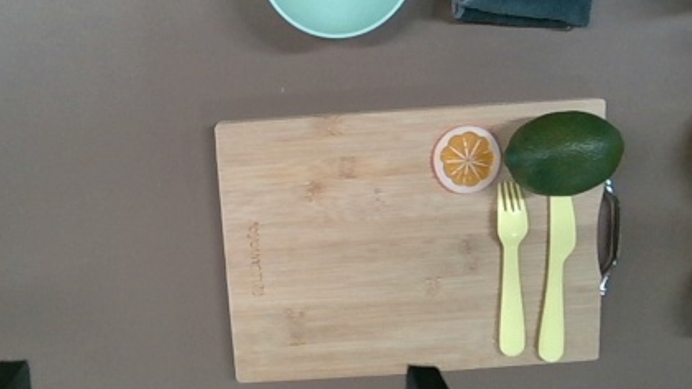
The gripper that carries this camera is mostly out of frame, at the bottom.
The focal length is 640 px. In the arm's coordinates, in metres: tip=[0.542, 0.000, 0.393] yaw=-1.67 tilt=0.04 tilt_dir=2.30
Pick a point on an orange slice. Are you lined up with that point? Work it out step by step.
Orange slice: pixel (465, 159)
Spot straight below the gripper: (259, 155)
Offset right in the image ≈ 0.172 m
Offset up in the image ≈ -0.003 m
Image right, in the arm's axes = (cos(yaw), sin(yaw)) = (cos(-1.67), sin(-1.67)) = (-0.099, -0.995)
Image up, in the arm's axes = (-sin(yaw), cos(yaw)) = (0.995, -0.099)
Move = offset right × image right + offset up × image up = 0.172 × (-0.099, -0.995) + (-0.003) × (0.995, -0.099) = (-0.020, -0.171) m
Target = tip + move = (0.542, 0.000) + (-0.020, -0.171) = (0.522, -0.171) m
Distance to move = √((-0.020)² + (-0.171)²) = 0.172 m
Lined up (within 0.02 m)? 0.172 ≥ 0.02, so no
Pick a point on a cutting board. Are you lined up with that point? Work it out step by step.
Cutting board: pixel (363, 269)
Spot straight below the gripper: (259, 155)
Offset right in the image ≈ 0.088 m
Offset up in the image ≈ -0.101 m
Image right, in the arm's axes = (cos(yaw), sin(yaw)) = (cos(-1.67), sin(-1.67)) = (-0.099, -0.995)
Image up, in the arm's axes = (-sin(yaw), cos(yaw)) = (0.995, -0.099)
Move = offset right × image right + offset up × image up = 0.088 × (-0.099, -0.995) + (-0.101) × (0.995, -0.099) = (-0.109, -0.078) m
Target = tip + move = (0.542, 0.000) + (-0.109, -0.078) = (0.433, -0.078) m
Distance to move = √((-0.109)² + (-0.078)²) = 0.134 m
Lined up (within 0.02 m)? 0.134 ≥ 0.02, so no
